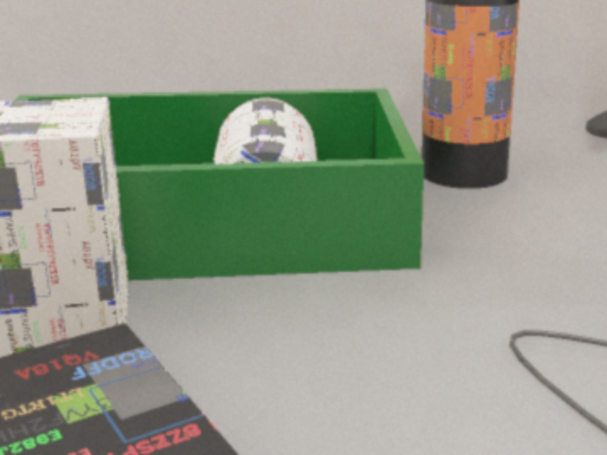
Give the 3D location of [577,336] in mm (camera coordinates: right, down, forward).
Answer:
(157, 63, 497)

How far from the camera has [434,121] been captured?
2.385 feet

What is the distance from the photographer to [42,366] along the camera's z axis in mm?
455

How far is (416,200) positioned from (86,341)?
224 mm

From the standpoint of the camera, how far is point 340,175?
1.857 feet

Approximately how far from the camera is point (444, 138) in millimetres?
724

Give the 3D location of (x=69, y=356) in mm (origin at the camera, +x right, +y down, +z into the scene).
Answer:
(-117, 65, 463)

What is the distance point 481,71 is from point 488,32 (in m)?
0.031

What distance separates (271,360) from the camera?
492 millimetres

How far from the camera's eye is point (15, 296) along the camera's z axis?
0.480 m

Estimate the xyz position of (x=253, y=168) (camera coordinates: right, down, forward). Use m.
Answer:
(-0.031, -0.037, 0.563)

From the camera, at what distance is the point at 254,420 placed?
441 mm

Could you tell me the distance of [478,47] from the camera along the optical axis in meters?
0.687

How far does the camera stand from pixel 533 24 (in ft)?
4.767
